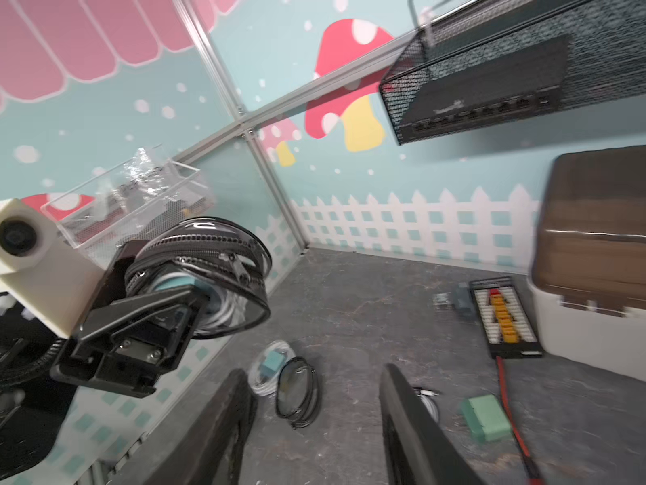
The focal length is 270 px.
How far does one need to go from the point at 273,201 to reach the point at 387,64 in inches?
21.24

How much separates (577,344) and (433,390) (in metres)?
0.193

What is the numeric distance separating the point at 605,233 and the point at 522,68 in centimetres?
17.3

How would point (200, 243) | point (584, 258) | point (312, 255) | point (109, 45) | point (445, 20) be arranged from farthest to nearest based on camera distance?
point (312, 255)
point (109, 45)
point (445, 20)
point (584, 258)
point (200, 243)

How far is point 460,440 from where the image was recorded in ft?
1.239

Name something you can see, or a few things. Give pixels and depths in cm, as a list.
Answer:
- teal adapter [270,366]: 55.4 cm
- pouch [219,268]: 15.1 cm
- black coil [298,391]: 52.3 cm

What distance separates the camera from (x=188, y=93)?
67.5 centimetres

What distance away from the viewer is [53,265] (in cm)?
17.0

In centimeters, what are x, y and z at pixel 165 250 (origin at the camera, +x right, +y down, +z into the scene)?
(-9.5, 0.4, 15.9)

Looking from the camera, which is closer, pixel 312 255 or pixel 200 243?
pixel 200 243

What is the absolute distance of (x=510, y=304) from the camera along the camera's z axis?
1.549 ft

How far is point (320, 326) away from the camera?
0.630 m

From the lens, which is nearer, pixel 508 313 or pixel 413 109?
pixel 413 109

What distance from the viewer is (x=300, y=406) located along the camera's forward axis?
47.2 cm

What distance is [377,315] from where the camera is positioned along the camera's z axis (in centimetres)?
59.2

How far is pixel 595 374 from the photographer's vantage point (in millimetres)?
377

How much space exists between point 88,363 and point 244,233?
0.133 m

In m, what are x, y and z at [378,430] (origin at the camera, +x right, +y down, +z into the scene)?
(0.084, 0.266, 0.425)
